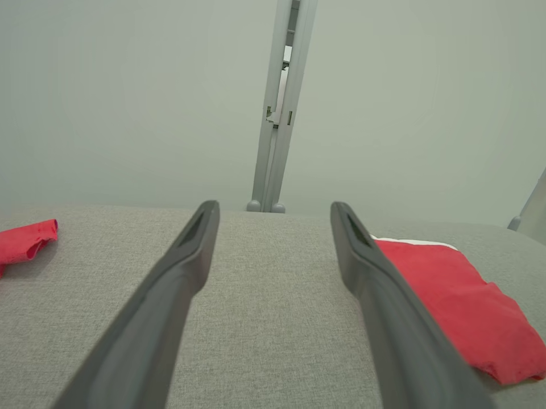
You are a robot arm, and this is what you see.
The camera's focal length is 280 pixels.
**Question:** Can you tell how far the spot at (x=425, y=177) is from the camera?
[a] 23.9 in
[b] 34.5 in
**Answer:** b

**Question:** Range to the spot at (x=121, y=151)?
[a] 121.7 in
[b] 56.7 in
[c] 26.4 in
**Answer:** c

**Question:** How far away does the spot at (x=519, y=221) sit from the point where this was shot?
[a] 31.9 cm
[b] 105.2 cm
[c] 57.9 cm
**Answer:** b

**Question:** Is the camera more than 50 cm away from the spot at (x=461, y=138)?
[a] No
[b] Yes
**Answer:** b

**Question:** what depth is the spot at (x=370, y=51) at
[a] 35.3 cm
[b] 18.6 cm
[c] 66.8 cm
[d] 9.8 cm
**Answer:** c

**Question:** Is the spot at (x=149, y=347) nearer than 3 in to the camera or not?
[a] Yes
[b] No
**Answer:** a

